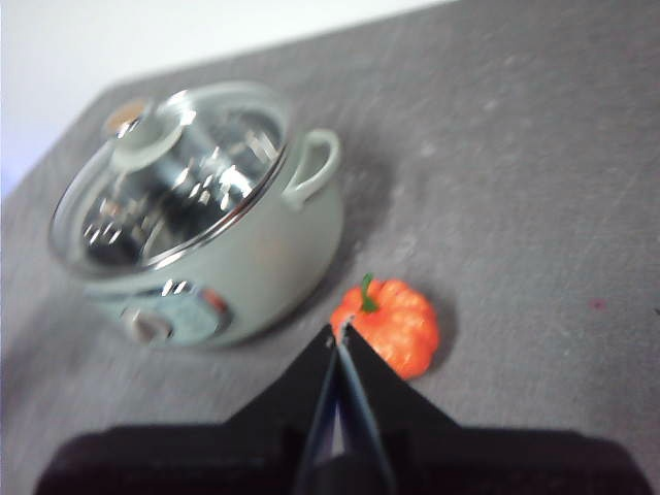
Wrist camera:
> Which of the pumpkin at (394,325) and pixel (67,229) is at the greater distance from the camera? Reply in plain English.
Pixel (67,229) is the more distant one.
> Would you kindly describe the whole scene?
A pale green pot with a clear lid and a control knob on its front stands on the left of a grey surface. A small orange pumpkin with a green stem lies to the right of the pot, just beyond the tips of a dark gripper. The right side of the surface is mostly empty, and the image is somewhat blurry.
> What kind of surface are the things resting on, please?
A flat grey surface
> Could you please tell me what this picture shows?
A pale green pot with a glass lid sits beside a small orange pumpkin on a grey surface, with a dark gripper at the bottom of the view.
